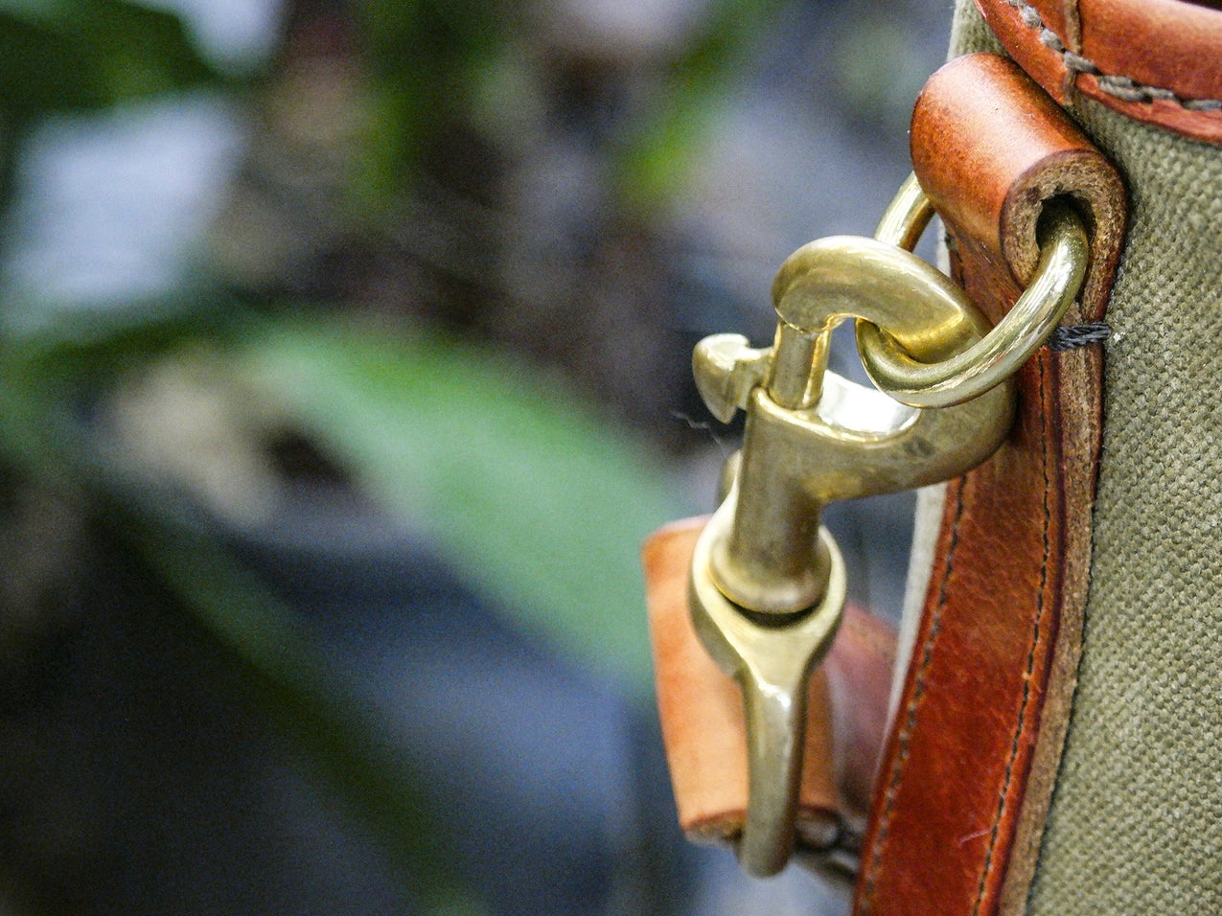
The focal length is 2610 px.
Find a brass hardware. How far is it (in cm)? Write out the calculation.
Pixel: (814, 469)
Edge pixels: (741, 860), (881, 245)
Span in the image = sqrt((881 - 741)^2 + (860 - 245)^2) = 631 px
Actual span ≈ 6.9 cm
Distance from the camera = focal length * actual span / span in the image = 2610 * 6.9 / 631 = 28.5 cm
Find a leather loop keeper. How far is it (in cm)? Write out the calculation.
Pixel: (720, 711)
Edge pixels: (642, 561), (862, 815)
Span in the image = sqrt((862 - 642)^2 + (815 - 561)^2) = 336 px
Actual span ≈ 4.0 cm
Distance from the camera = focal length * actual span / span in the image = 2610 * 4.0 / 336 = 31.1 cm
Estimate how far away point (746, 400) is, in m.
0.287
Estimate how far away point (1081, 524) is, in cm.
27.1
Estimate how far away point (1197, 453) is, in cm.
26.2
